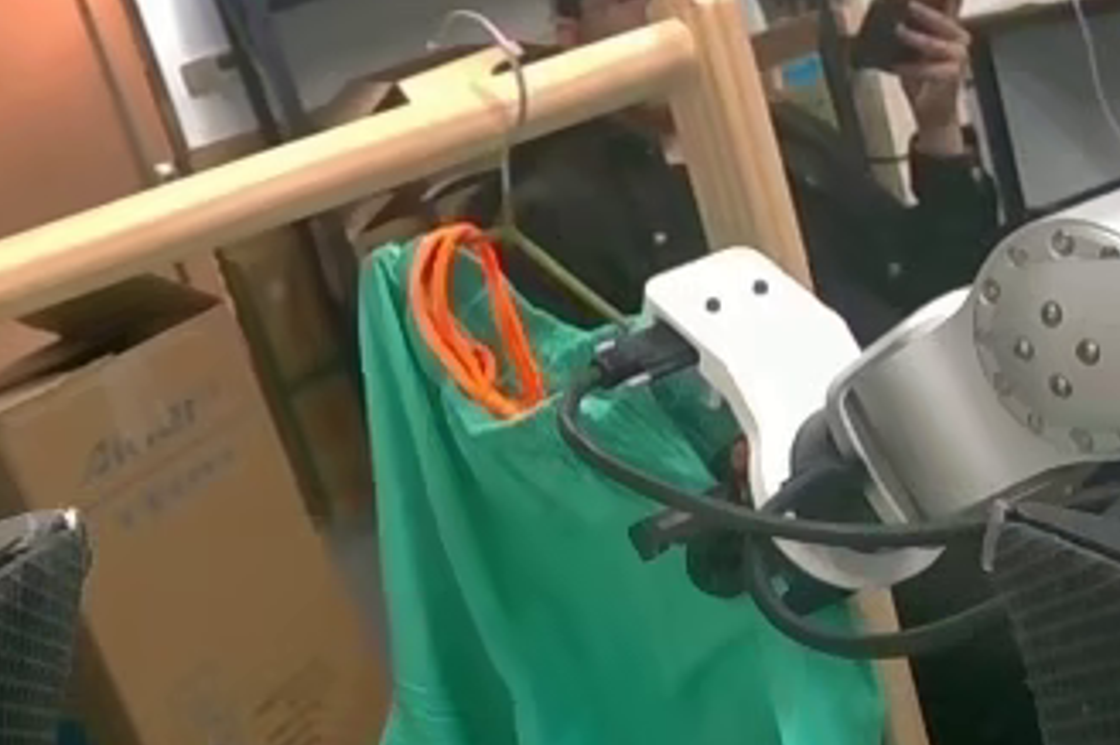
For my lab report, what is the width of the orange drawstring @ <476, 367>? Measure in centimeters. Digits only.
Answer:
3.7
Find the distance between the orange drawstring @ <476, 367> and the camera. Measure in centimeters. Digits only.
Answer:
52.1
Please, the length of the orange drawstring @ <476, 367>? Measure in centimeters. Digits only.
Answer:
8.1
